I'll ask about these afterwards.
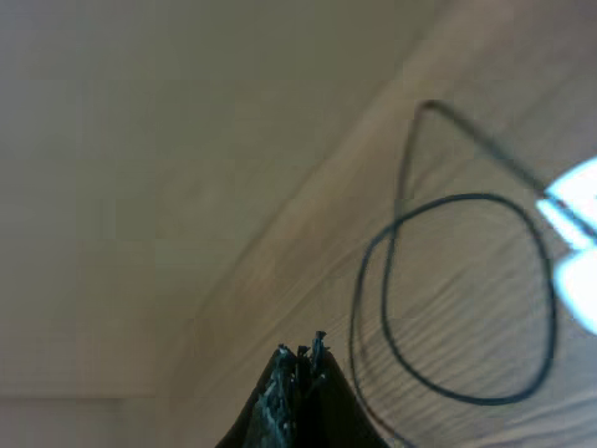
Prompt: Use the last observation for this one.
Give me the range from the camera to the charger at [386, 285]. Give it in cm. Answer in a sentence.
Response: As far as I can tell, the charger at [386, 285] is 42.4 cm from the camera.

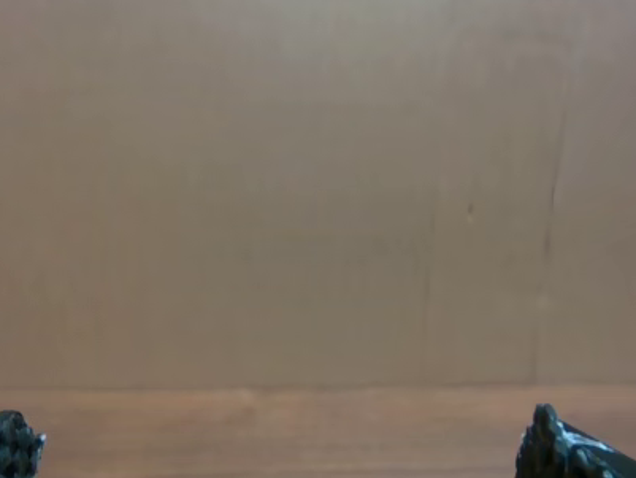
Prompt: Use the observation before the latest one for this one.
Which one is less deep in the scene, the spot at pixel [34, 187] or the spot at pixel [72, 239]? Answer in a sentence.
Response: Of the spot at pixel [72, 239] and the spot at pixel [34, 187], the one nearer the lens is the spot at pixel [34, 187].

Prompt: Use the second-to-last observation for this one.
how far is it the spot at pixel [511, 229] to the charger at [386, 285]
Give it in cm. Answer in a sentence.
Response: Measured in 3D, the distance from the spot at pixel [511, 229] to the charger at [386, 285] is 14.2 cm.

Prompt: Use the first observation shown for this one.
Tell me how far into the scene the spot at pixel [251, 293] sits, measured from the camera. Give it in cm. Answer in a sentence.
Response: The distance between the lens and the spot at pixel [251, 293] is 65.0 cm.

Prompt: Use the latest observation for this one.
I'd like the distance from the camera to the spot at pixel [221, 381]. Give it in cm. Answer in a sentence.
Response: Seen from the camera, the spot at pixel [221, 381] lies at a depth of 67.7 cm.

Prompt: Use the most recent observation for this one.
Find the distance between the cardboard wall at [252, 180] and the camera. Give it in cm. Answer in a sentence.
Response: Along the camera's viewing axis, the cardboard wall at [252, 180] is 61.9 cm out.

